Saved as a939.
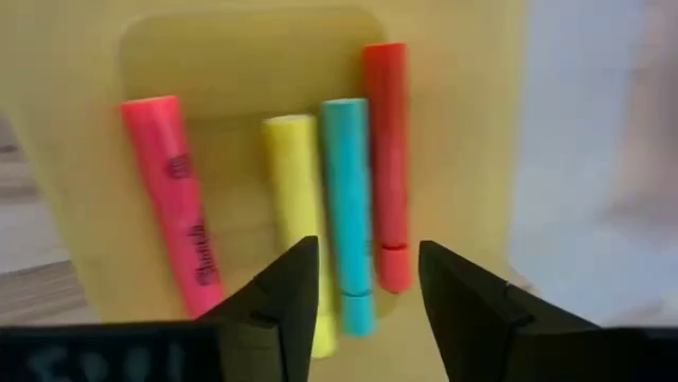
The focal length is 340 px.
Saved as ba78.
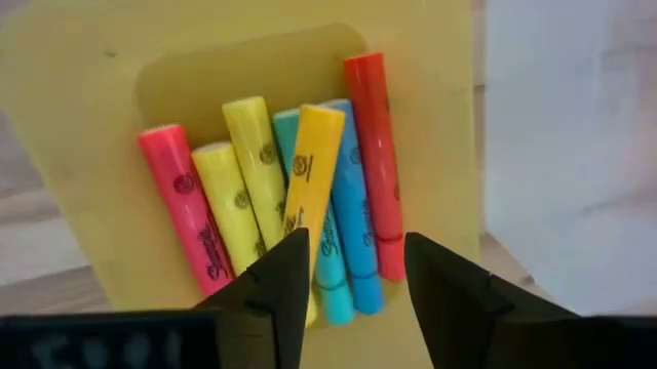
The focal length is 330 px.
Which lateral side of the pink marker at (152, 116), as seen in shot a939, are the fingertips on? right
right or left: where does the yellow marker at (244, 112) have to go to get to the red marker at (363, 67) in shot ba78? right
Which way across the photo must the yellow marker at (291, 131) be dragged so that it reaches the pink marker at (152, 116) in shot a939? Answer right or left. left
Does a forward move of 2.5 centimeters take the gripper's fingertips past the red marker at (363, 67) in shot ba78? no
